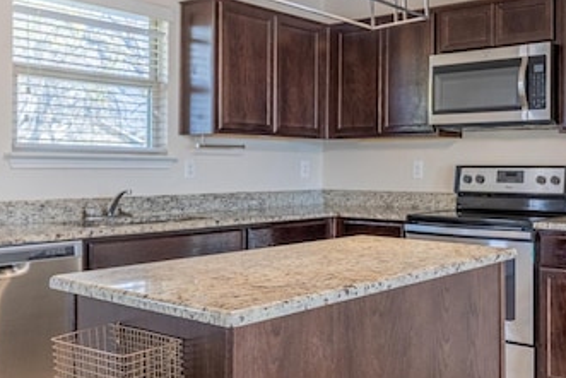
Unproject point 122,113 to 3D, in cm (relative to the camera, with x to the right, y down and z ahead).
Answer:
(-88, -42, 384)

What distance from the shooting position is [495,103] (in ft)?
11.7

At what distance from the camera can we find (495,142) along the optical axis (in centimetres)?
401

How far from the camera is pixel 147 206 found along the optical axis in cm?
393

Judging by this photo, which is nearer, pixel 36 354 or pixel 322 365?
pixel 322 365

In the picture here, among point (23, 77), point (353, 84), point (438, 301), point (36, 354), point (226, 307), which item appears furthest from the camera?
point (353, 84)

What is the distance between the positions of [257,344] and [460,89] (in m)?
2.73

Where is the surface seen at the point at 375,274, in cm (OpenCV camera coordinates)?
(24, 22, 172)

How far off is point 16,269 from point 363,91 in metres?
2.38

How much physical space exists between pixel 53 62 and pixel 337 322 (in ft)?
8.25

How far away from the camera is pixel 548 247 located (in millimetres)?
3204

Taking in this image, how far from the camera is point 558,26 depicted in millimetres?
3332

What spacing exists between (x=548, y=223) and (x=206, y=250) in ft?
5.65

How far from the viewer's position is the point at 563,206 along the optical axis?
366 centimetres

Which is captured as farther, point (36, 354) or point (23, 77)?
point (23, 77)

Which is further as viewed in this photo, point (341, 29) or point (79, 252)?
point (341, 29)

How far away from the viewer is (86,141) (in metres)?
3.68

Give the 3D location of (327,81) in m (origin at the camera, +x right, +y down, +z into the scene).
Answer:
(0.30, -0.72, 4.46)

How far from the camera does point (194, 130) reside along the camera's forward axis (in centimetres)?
399

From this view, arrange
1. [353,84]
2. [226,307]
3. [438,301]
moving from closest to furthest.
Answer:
[226,307], [438,301], [353,84]

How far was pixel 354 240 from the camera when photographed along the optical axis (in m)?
2.45

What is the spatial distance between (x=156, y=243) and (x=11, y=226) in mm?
655

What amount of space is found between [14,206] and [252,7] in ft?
5.59
